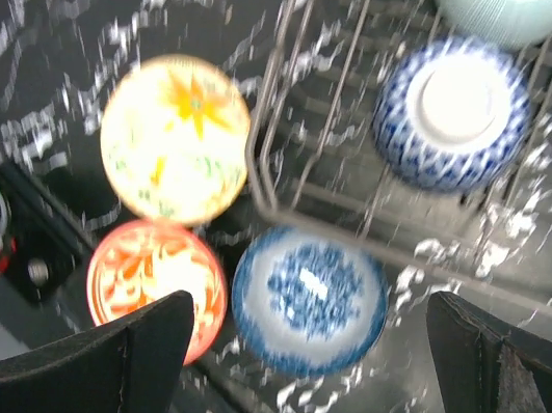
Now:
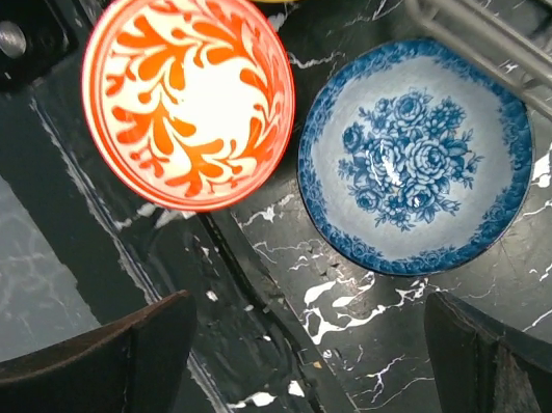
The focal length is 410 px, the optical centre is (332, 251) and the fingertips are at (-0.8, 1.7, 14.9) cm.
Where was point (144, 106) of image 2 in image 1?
[131, 296]
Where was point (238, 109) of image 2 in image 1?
[195, 281]
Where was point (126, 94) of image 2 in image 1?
[118, 294]
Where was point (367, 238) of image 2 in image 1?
[301, 351]
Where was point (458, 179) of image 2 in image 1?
[356, 290]
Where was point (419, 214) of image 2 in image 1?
[336, 322]
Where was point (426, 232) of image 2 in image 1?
[343, 335]
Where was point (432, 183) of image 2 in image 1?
[341, 297]
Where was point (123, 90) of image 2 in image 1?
[115, 293]
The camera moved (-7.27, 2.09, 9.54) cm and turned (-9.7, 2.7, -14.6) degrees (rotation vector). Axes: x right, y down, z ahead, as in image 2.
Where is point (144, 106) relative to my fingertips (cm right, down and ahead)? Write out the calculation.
In image 1: (131, 296)
Lens distortion: small
With the camera's turn undone = (131, 296) rotated by (9.7, -2.7, 14.6) degrees = (109, 171)
Shift in y = 171 - 106 = 65 px
Pixels from centre = 171 - 251 = -80 px
Depth = (focal length · move down - pixels from centre · move ahead) / shift = (410 · 2.09 - (-80) · 9.54) / 65 = (856.9 - (-763.2)) / 65 = 1620.1 / 65 = 24.9 cm
Right of the camera = (x - centre x) · depth / focal length = (144 - 332) · 24.9 / 410 = -11.4 cm
Down from the camera = (y - centre y) · depth / focal length = (106 - 251) · 24.9 / 410 = -8.8 cm
Offset = (right, down, depth) - fingertips = (-11.4, -8.8, 24.9) - (-0.8, 1.7, 14.9) = (-10.6, -10.5, 10.0) cm
Would the fingertips close on that exact spot? no
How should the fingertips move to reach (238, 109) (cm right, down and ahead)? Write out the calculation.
In image 1: (195, 281)
Lens distortion: small
With the camera's turn undone = (195, 281) rotated by (9.7, -2.7, 14.6) degrees = (178, 173)
Shift in y = 173 - 109 = 64 px
Pixels from centre = 173 - 251 = -78 px
Depth = (focal length · move down - pixels from centre · move ahead) / shift = (410 · 2.09 - (-78) · 9.54) / 64 = (856.9 - (-744.12)) / 64 = 1601.02 / 64 = 25.0 cm
Right of the camera = (x - centre x) · depth / focal length = (238 - 332) · 25.0 / 410 = -5.7 cm
Down from the camera = (y - centre y) · depth / focal length = (109 - 251) · 25.0 / 410 = -8.7 cm
Offset = (right, down, depth) - fingertips = (-5.7, -8.7, 25.0) - (-0.8, 1.7, 14.9) = (-4.9, -10.4, 10.1) cm
Would the fingertips close on that exact spot? no
